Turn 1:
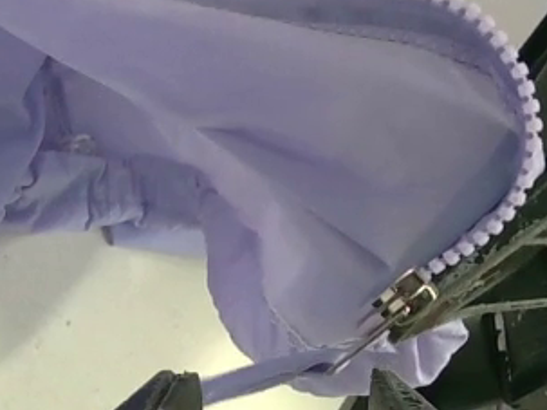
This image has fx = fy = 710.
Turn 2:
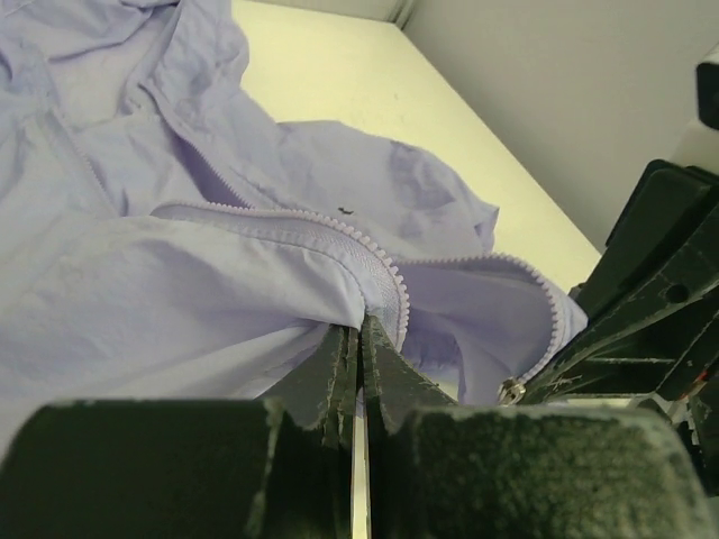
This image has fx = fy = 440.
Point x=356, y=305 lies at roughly 5.3 inches from the camera.
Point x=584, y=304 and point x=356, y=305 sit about 4.7 inches from each other.
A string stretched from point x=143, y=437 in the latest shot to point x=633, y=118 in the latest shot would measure 28.5 inches.
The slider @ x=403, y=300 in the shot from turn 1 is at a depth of 5.9 inches.
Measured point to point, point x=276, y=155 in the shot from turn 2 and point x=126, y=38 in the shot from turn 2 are 7.7 inches apart.
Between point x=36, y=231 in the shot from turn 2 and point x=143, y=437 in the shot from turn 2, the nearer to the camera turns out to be point x=143, y=437 in the shot from turn 2.
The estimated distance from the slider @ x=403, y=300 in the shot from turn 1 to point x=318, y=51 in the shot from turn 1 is 2.1 inches.
